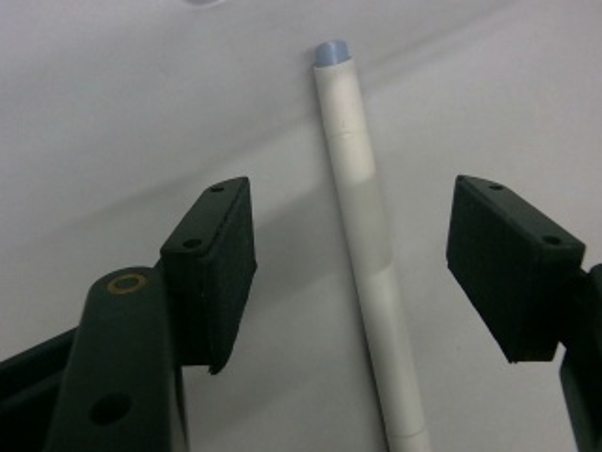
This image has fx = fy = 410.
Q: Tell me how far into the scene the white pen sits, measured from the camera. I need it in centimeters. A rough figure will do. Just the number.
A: 13
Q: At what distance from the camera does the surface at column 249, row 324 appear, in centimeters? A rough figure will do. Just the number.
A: 13
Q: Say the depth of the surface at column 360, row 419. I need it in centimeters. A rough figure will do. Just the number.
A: 13
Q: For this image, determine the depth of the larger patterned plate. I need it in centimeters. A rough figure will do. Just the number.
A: Not in frame.
